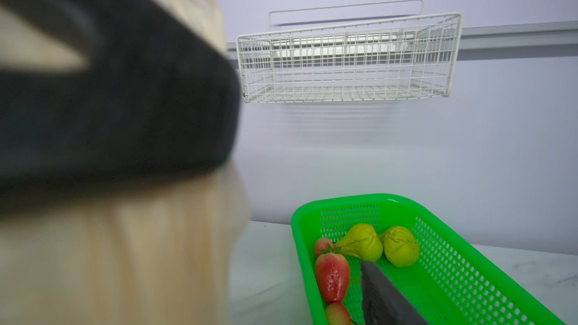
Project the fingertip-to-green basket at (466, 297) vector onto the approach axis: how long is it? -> Roughly 0.129 metres.
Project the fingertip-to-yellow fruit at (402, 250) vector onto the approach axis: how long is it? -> Roughly 0.205 metres.
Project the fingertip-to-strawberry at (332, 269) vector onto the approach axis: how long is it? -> Roughly 0.173 metres.
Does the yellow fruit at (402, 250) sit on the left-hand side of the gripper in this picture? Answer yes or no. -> No.
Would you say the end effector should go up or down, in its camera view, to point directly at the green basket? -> Looks like down.
